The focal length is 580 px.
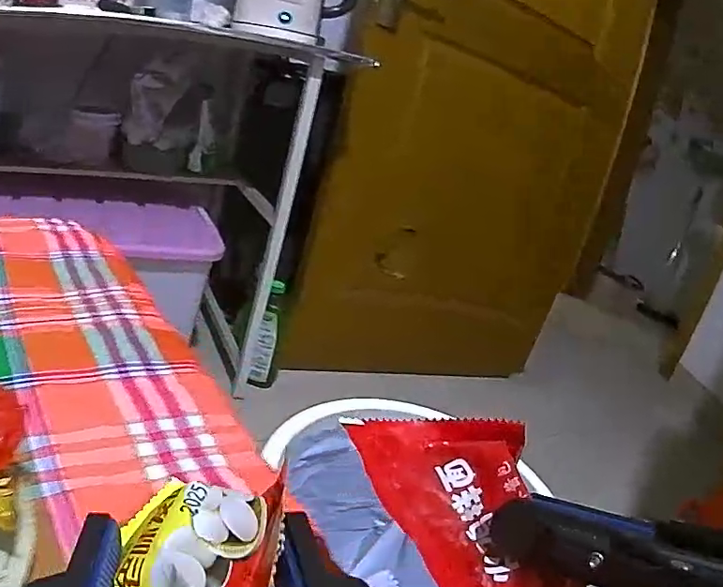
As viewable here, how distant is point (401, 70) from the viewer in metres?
1.122

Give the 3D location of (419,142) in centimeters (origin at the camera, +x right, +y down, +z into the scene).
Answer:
(13.6, -32.3, 121.9)

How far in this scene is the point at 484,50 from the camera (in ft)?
3.867

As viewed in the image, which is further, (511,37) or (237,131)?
(237,131)

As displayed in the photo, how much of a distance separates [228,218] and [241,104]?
0.282 meters

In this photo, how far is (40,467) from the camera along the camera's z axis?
224 millimetres

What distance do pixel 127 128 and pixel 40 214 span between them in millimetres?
274

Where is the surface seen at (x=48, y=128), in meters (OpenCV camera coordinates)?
(-0.617, -0.364, 1.031)

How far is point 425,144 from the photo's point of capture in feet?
4.022

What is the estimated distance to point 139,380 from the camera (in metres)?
0.311

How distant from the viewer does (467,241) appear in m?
1.407

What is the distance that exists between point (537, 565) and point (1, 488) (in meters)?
0.187

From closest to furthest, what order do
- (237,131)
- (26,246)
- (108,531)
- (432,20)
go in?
(108,531), (26,246), (432,20), (237,131)

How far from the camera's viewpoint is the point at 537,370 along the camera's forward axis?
186.2 cm

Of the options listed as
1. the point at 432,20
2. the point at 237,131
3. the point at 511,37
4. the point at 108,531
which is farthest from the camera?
the point at 237,131

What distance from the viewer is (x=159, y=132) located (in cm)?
112.8

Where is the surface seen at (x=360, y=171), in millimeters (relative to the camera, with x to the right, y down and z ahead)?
(6, -252, 1183)

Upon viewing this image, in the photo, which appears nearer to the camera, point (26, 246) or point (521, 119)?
point (26, 246)

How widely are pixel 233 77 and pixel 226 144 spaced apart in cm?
16.5

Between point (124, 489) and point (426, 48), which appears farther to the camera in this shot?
point (426, 48)

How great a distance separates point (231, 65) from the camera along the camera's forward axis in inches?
48.79

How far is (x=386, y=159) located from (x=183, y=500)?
114.3cm

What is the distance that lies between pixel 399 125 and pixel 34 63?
0.798m
